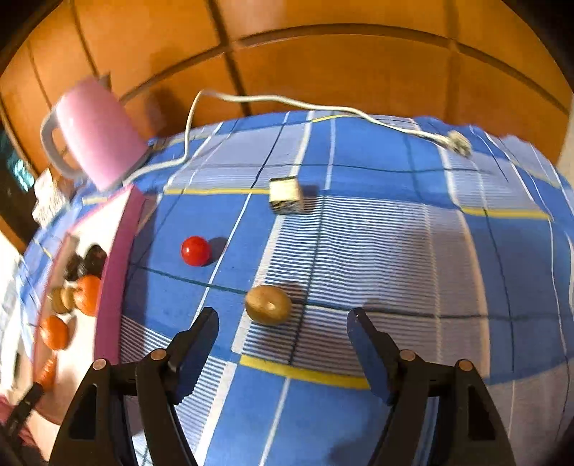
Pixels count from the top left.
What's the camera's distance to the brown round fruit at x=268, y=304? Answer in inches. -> Approximately 5.1 in.
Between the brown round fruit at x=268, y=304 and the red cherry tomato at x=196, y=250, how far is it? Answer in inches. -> Close to 3.1 in.
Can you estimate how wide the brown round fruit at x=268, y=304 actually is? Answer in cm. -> That'd be about 2.9 cm.
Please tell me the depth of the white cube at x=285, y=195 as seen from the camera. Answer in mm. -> It's 177 mm away.
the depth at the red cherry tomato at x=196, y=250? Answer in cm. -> 16.8 cm, roughly.
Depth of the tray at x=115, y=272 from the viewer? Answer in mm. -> About 166 mm from the camera.
